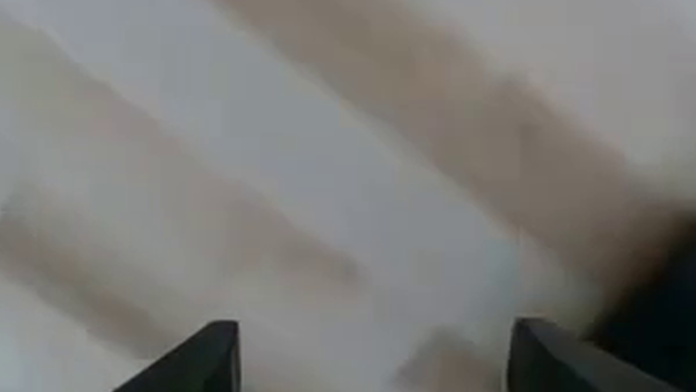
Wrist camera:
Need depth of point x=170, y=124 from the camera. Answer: About 259 mm
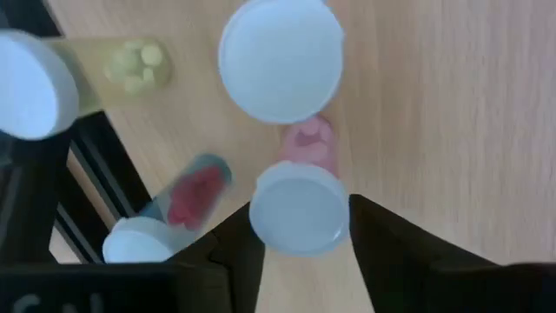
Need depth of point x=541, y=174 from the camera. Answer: About 121 mm
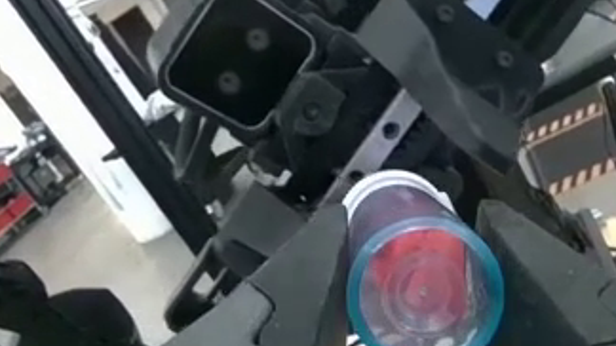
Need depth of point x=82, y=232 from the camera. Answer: About 5417 mm
